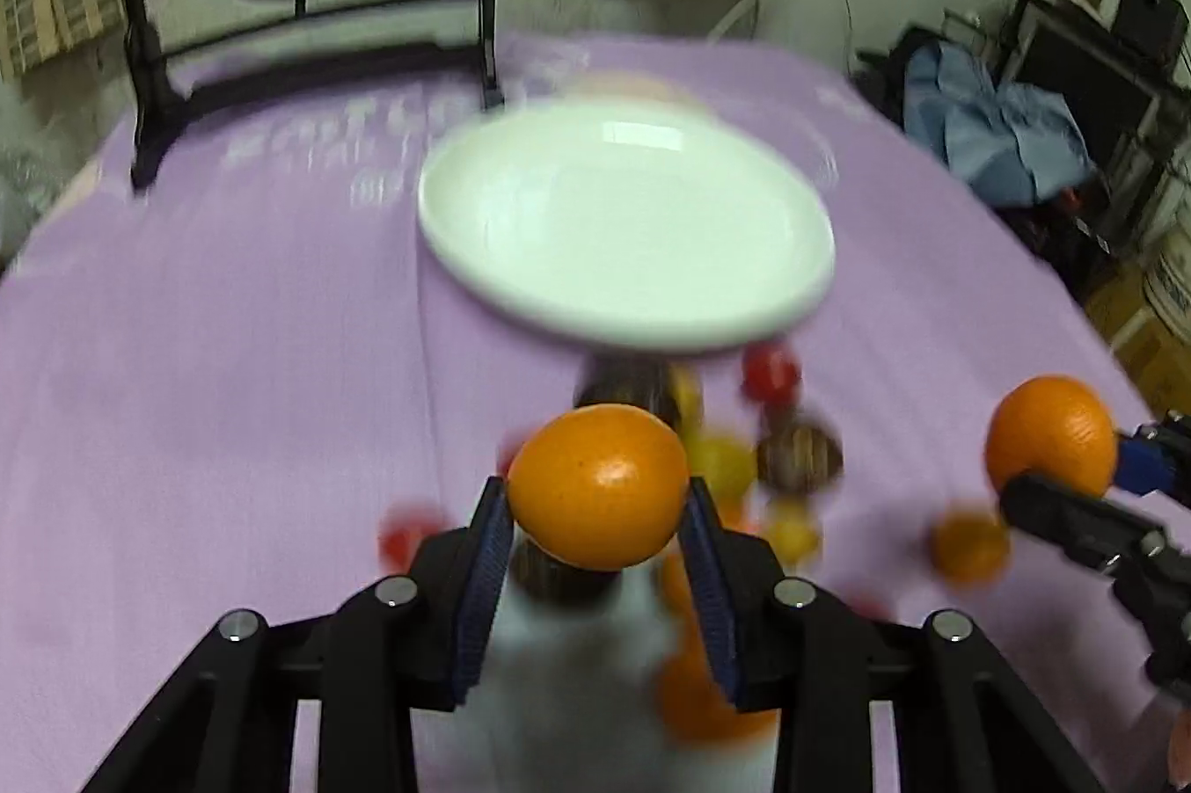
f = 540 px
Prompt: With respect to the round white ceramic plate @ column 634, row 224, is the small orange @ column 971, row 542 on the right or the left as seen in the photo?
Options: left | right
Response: right

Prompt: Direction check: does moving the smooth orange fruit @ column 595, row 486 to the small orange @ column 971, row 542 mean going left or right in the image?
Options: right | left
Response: right

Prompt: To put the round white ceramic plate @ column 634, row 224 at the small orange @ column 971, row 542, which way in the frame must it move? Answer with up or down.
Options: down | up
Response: down

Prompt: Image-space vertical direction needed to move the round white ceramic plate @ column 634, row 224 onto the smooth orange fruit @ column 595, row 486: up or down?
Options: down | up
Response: down

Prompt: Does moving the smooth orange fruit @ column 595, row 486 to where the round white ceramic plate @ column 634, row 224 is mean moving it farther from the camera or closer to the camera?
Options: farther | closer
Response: farther

